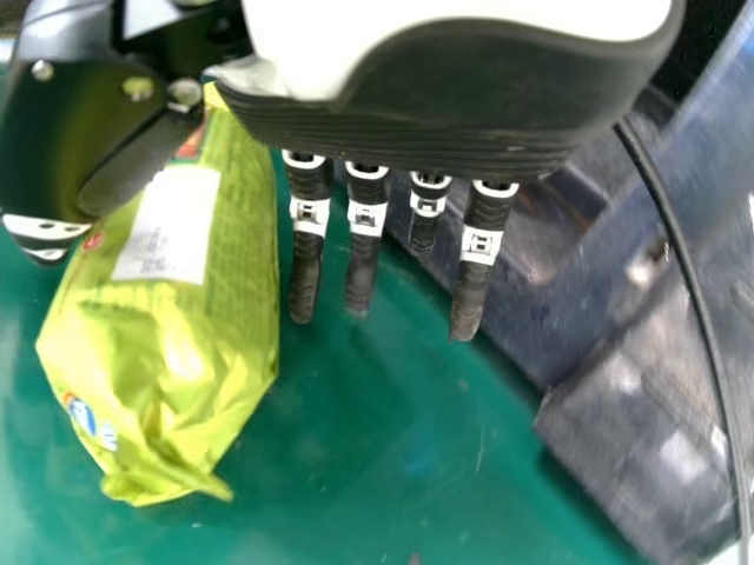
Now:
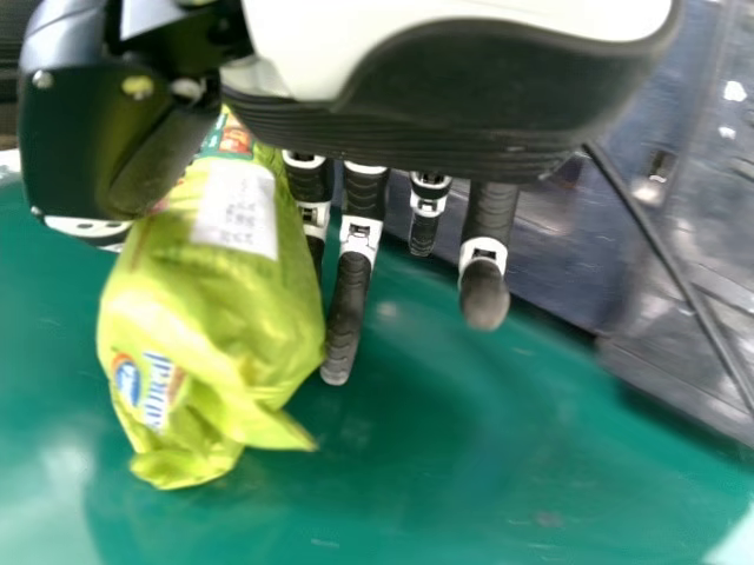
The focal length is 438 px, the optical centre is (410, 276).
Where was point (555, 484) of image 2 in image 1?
[443, 529]
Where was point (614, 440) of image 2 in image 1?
[517, 501]
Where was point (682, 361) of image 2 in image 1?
[610, 450]
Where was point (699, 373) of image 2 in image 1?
[621, 466]
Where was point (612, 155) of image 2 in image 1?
[616, 227]
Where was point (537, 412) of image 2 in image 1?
[455, 453]
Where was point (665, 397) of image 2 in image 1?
[583, 474]
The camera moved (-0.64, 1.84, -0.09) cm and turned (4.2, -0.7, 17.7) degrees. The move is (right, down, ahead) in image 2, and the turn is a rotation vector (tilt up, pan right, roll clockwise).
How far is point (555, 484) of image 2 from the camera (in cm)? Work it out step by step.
In image 1: (443, 529)
Lens distortion: too large to triangulate
Depth ≈ 11.8 cm
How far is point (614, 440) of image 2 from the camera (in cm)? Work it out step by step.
In image 1: (517, 501)
Lens distortion: too large to triangulate
Depth ≈ 14.1 cm
